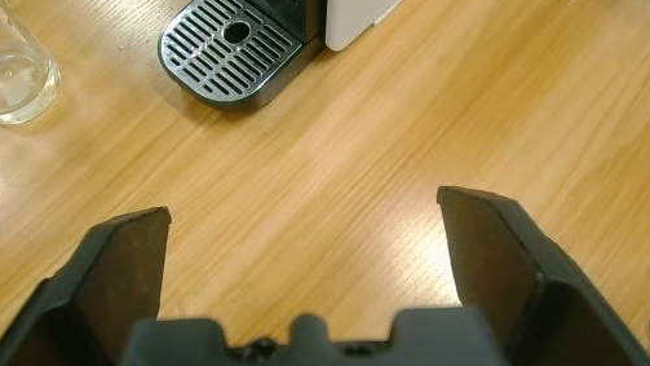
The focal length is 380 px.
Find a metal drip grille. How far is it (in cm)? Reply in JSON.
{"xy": [220, 47], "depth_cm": 25.9}
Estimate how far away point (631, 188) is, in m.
0.258
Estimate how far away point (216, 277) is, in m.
0.246
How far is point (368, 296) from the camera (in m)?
0.242
